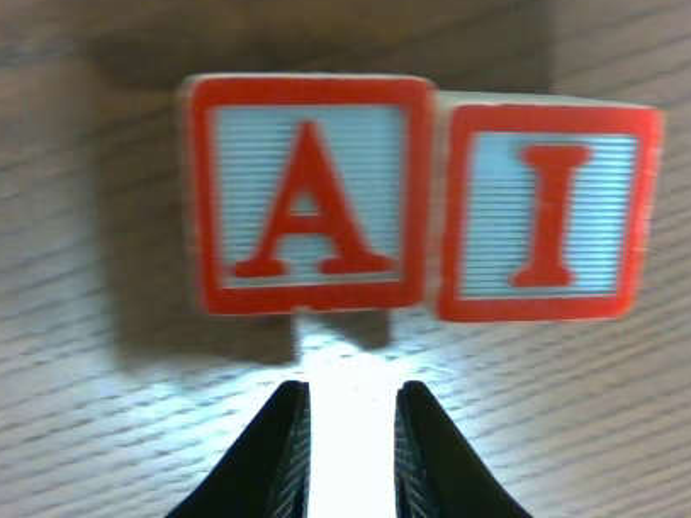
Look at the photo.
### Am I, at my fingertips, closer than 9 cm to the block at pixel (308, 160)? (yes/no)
yes

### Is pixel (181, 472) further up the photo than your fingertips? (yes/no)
no

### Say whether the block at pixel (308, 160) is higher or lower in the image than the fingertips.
higher

